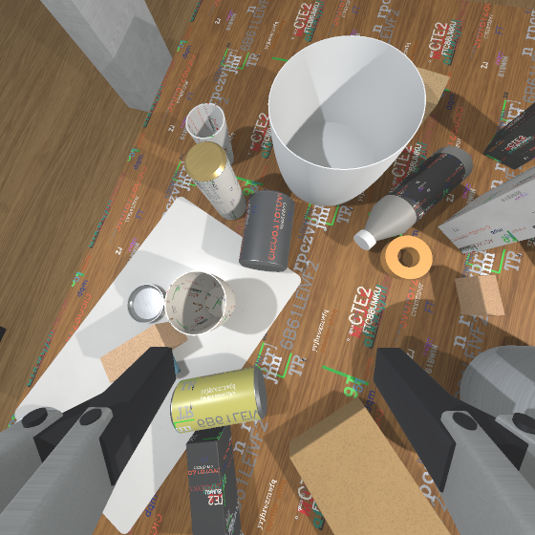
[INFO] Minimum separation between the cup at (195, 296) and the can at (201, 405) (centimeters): 6.8 cm
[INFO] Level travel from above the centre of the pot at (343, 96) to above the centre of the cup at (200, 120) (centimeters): 19.0 cm
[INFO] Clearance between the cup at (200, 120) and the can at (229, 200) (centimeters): 4.1 cm
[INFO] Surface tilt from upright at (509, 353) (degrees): 9°
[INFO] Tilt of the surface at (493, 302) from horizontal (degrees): 0°
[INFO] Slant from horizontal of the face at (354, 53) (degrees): 89°
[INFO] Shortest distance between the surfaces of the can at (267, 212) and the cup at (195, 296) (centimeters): 3.4 cm
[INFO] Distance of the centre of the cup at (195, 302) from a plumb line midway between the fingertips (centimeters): 11.2 cm
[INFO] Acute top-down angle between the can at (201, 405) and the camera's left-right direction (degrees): 12°
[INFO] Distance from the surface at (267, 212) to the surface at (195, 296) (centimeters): 17.3 cm
